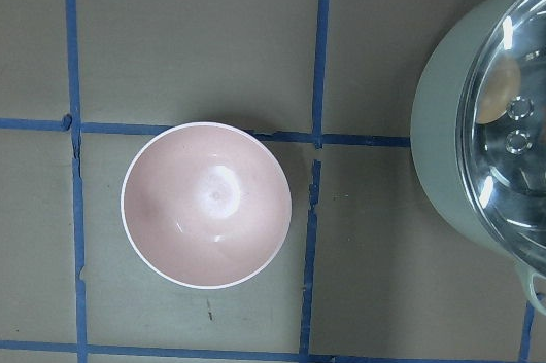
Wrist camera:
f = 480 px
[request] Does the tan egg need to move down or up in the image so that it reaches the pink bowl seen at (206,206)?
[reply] down
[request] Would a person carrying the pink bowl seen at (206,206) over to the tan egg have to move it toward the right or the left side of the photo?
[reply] right
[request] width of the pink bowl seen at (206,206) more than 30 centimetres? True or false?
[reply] false
